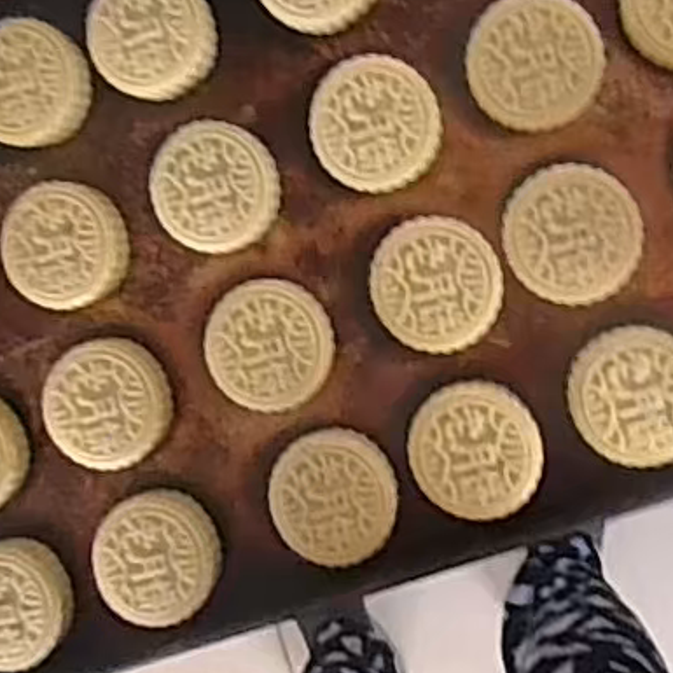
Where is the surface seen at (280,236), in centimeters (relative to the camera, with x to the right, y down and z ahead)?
(-3.2, -5.8, 56.5)

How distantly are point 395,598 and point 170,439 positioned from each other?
87.5 centimetres

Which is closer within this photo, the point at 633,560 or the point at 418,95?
the point at 418,95

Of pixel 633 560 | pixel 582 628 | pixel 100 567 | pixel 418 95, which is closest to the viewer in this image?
pixel 418 95

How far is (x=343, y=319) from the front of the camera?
562 mm

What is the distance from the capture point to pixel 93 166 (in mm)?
578

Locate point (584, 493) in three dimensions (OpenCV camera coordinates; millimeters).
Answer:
(133, 84, 532)

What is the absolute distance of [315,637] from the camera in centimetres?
119.7

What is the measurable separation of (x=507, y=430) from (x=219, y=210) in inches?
7.82

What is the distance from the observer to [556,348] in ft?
1.755

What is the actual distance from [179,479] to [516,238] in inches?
9.73

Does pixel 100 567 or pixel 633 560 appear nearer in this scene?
pixel 100 567

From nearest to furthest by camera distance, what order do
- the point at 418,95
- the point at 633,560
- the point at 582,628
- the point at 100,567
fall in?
the point at 418,95 → the point at 100,567 → the point at 582,628 → the point at 633,560

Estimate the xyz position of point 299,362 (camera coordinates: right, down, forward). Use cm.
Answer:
(-2.0, 1.4, 54.5)

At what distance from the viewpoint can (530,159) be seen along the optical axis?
1.757ft

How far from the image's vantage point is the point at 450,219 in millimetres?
524

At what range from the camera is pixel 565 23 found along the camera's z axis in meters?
0.502

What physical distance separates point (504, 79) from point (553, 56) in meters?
0.028

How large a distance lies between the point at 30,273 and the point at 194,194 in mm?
108

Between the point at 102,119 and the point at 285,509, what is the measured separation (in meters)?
0.250

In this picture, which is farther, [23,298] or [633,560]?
[633,560]

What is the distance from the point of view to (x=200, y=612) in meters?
0.574

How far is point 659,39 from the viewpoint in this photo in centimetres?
49.8
